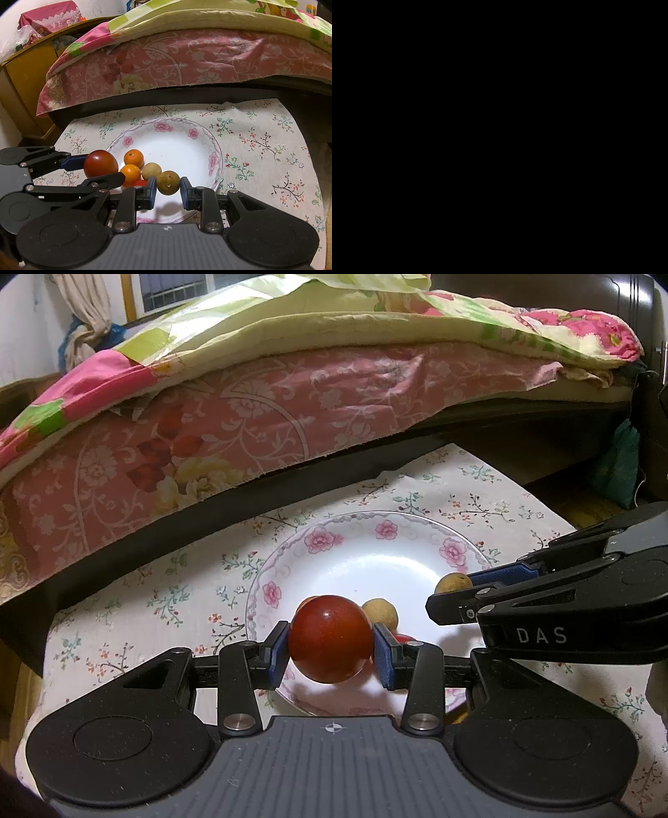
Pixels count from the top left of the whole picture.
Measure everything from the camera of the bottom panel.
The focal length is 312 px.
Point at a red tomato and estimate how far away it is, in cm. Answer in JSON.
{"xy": [330, 645], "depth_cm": 12.4}
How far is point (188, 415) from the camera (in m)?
0.247
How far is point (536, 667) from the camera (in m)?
0.182
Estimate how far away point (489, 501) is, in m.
0.318
